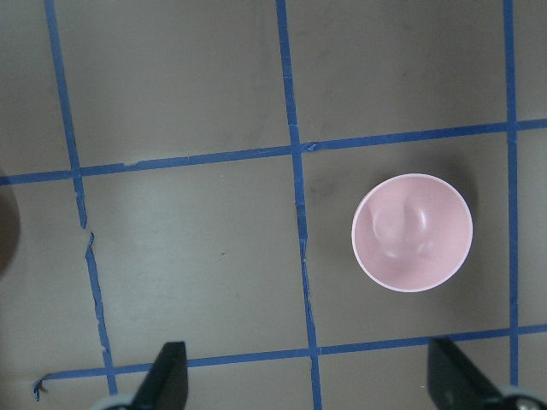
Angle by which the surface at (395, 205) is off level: 7 degrees
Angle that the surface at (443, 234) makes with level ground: 63 degrees
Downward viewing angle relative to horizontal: 82 degrees
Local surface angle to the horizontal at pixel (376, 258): 63 degrees
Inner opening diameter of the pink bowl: 11.2 cm
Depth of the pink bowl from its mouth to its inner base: 5.3 cm
